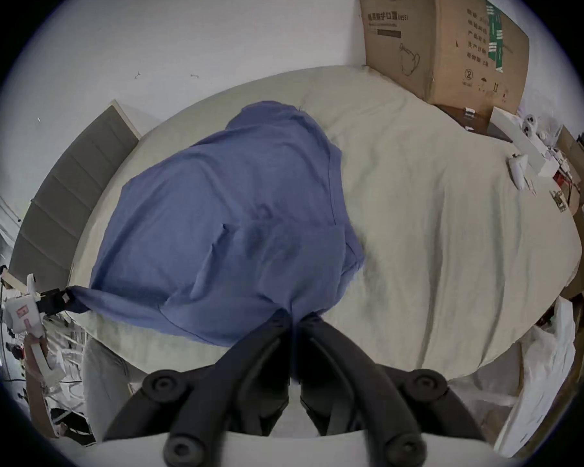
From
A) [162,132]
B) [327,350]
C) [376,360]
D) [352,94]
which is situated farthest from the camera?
[162,132]

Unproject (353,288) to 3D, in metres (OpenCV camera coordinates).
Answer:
(0.064, 0.057, 0.181)

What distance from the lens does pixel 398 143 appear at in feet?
0.910

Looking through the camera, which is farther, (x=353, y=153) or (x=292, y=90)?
(x=292, y=90)

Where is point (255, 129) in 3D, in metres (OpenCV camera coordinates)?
(-0.078, -0.225, 0.350)

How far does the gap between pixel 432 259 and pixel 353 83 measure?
0.632 m

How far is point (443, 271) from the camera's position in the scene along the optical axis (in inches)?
6.38

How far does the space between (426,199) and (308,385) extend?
26.1cm

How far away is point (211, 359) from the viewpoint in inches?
6.75

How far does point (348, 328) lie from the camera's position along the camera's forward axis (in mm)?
162

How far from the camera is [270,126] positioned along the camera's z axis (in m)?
0.345

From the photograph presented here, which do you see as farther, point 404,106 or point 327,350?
point 404,106

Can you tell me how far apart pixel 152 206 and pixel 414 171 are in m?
0.520

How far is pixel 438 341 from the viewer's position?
0.128 metres

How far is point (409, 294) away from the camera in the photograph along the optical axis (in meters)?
0.163

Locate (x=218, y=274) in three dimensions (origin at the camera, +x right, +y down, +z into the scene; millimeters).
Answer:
(-90, 50, 209)

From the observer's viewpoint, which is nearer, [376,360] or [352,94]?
[376,360]

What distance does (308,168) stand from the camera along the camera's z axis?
27.4 centimetres

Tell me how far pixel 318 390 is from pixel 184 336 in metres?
0.200

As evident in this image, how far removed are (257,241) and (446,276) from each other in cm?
23.3

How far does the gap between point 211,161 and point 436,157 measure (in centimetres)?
43.7

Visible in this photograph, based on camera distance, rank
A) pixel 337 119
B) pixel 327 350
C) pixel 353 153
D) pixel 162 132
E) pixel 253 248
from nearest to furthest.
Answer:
pixel 327 350 < pixel 253 248 < pixel 353 153 < pixel 337 119 < pixel 162 132

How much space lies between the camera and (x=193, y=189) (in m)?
0.315
